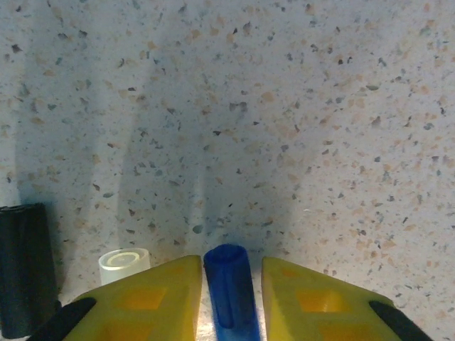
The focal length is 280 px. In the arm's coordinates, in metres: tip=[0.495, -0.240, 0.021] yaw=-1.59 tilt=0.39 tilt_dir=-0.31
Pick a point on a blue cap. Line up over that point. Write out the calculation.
Blue cap: pixel (229, 284)
Spot straight below the gripper: (231, 271)
Offset right in the picture ~ -0.001 m
Offset up in the picture ~ -0.002 m
Picture right, in the arm's axes = (cos(yaw), sin(yaw)) = (cos(-1.59), sin(-1.59)) = (-0.019, -1.000)
Picture up, in the arm's axes = (-sin(yaw), cos(yaw)) = (1.000, -0.019)
Move = offset right * picture right + offset up * picture up = -0.001 * (-0.019, -1.000) + (-0.002) * (1.000, -0.019) = (-0.002, 0.001) m
Goal = tip + move = (0.495, -0.240) + (-0.002, 0.001) = (0.493, -0.239) m
Length of the move = sqrt((-0.002)**2 + 0.001**2) = 0.002 m
Lined up to begin with (within 0.02 m)? 0.002 < 0.02, so yes
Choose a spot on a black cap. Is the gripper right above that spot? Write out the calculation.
Black cap: pixel (25, 266)
Spot straight below the gripper: (231, 271)
Offset right in the picture ~ -0.063 m
Offset up in the picture ~ 0.007 m
Picture right, in the arm's axes = (cos(yaw), sin(yaw)) = (cos(-1.59), sin(-1.59)) = (-0.019, -1.000)
Picture up, in the arm's axes = (-sin(yaw), cos(yaw)) = (1.000, -0.019)
Move = offset right * picture right + offset up * picture up = -0.063 * (-0.019, -1.000) + 0.007 * (1.000, -0.019) = (0.008, 0.063) m
Goal = tip + move = (0.495, -0.240) + (0.008, 0.063) = (0.503, -0.177) m
Length of the move = sqrt(0.008**2 + 0.063**2) = 0.064 m
Lined up (within 0.02 m)? 0.064 >= 0.02, so no
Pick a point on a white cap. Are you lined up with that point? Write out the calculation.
White cap: pixel (124, 261)
Spot straight below the gripper: (231, 271)
Offset right in the picture ~ -0.035 m
Offset up in the picture ~ 0.004 m
Picture right, in the arm's axes = (cos(yaw), sin(yaw)) = (cos(-1.59), sin(-1.59)) = (-0.019, -1.000)
Picture up, in the arm's axes = (-sin(yaw), cos(yaw)) = (1.000, -0.019)
Move = offset right * picture right + offset up * picture up = -0.035 * (-0.019, -1.000) + 0.004 * (1.000, -0.019) = (0.005, 0.035) m
Goal = tip + move = (0.495, -0.240) + (0.005, 0.035) = (0.500, -0.205) m
Length of the move = sqrt(0.005**2 + 0.035**2) = 0.035 m
Lined up (within 0.02 m)? 0.035 >= 0.02, so no
